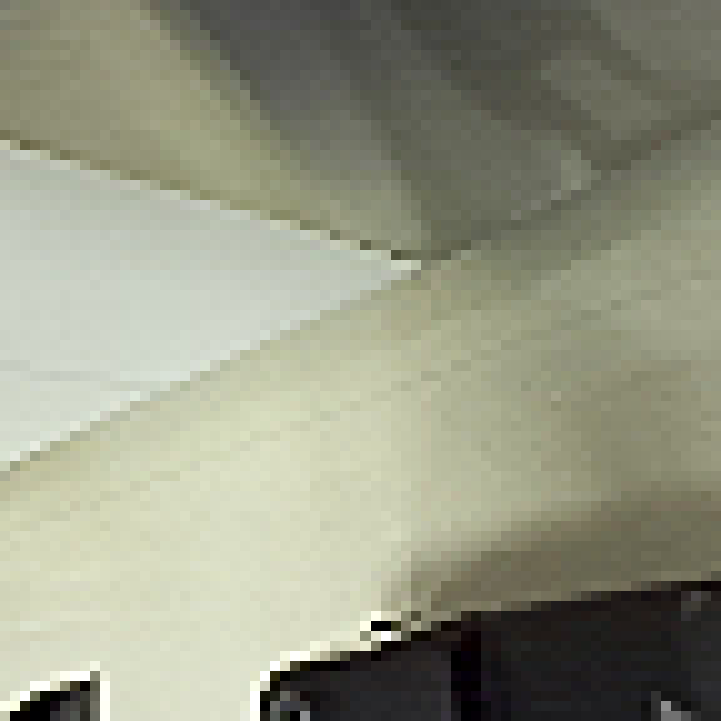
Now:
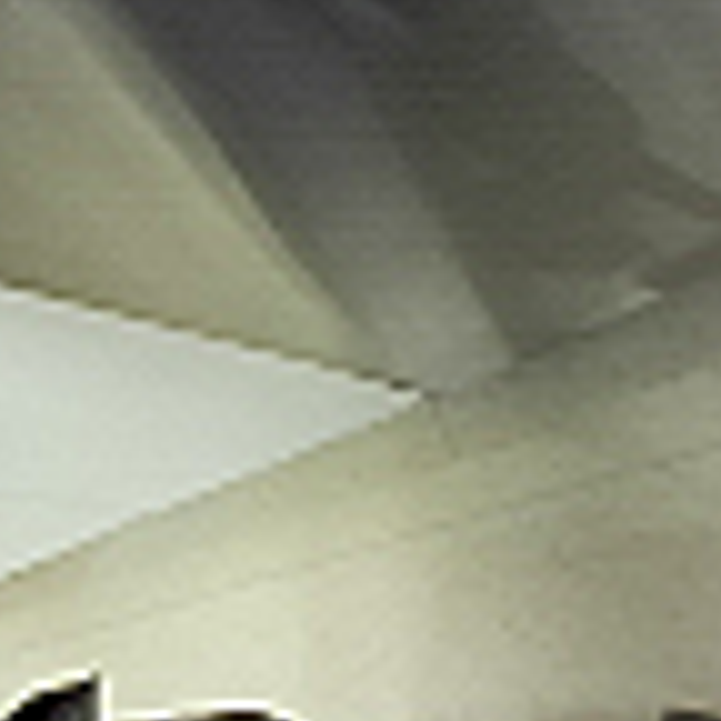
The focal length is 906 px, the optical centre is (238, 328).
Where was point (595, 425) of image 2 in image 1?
[559, 282]
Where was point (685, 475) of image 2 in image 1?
[633, 317]
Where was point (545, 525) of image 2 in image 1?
[518, 367]
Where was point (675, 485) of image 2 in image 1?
[625, 325]
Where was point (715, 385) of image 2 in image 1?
[657, 242]
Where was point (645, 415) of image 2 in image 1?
[600, 271]
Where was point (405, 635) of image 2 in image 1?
[400, 469]
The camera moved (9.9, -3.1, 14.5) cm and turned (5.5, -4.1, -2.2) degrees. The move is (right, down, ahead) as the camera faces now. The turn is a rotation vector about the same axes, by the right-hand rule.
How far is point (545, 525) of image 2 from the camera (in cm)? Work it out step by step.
In image 1: (518, 367)
Lens distortion: small
With the camera's turn undone = (518, 367) rotated by (-5.5, 4.1, 2.2) degrees = (590, 469)
Shift in y = 469 - 525 = -56 px
Pixels from centre = 469 - 328 = 141 px
Depth = (focal length * move down - pixels from centre * move ahead) / shift = (906 * (-3.1) - 141 * 14.5) / (-56) = (-2808.6 - 2044.5) / (-56) = -4853.1 / (-56) = 86.7 cm
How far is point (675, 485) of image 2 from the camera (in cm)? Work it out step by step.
In image 1: (625, 325)
Lens distortion: small
With the camera's turn undone = (625, 325) rotated by (-5.5, 4.1, 2.2) degrees = (705, 430)
Shift in y = 430 - 485 = -55 px
Pixels from centre = 430 - 328 = 102 px
Depth = (focal length * move down - pixels from centre * move ahead) / shift = (906 * (-3.1) - 102 * 14.5) / (-55) = (-2808.6 - 1479) / (-55) = -4287.6 / (-55) = 78.0 cm
